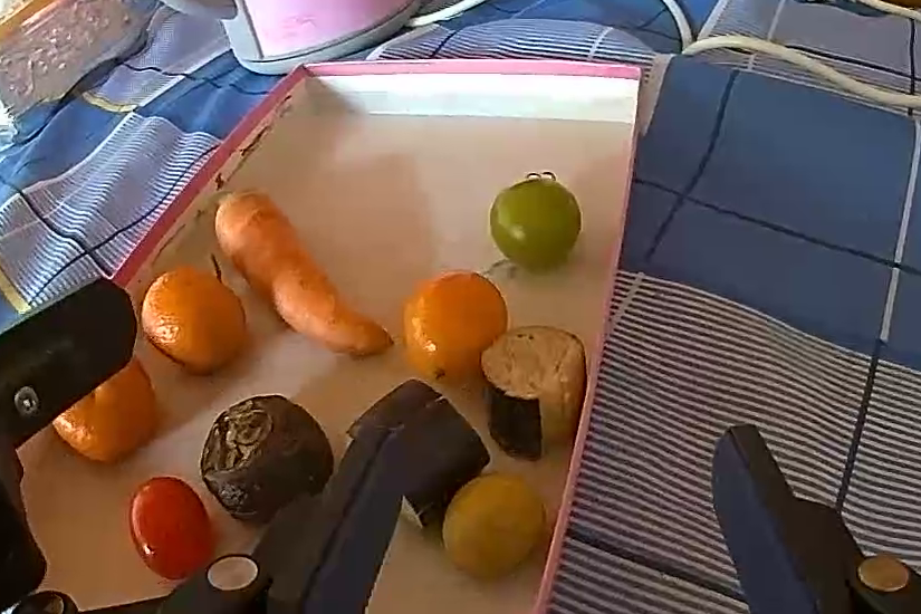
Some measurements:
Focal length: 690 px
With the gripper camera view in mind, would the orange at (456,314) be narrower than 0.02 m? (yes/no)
no
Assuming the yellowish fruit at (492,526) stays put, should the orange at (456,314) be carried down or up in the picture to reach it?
down
